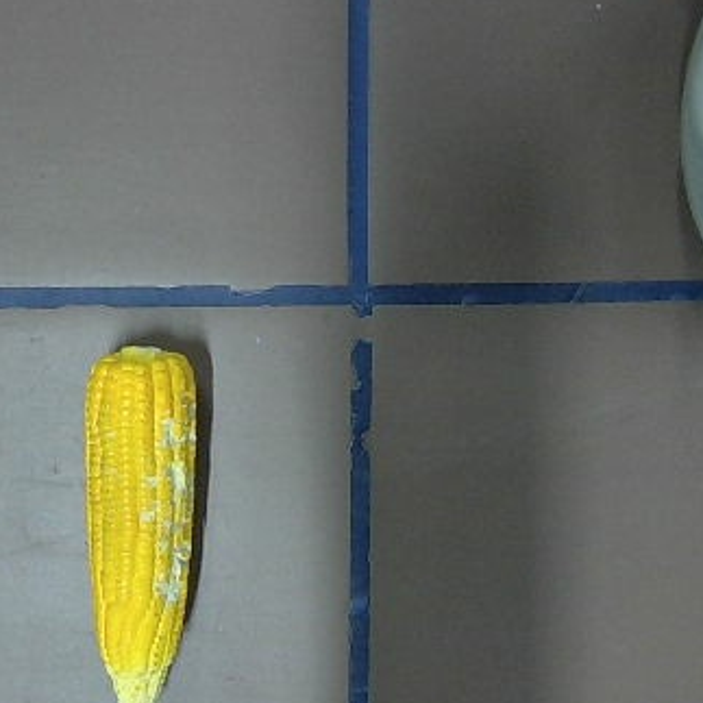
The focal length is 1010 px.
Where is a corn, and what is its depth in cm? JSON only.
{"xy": [142, 397], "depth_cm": 44.8}
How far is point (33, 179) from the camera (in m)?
0.48
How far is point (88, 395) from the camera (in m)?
0.46
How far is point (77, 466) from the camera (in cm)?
50.0
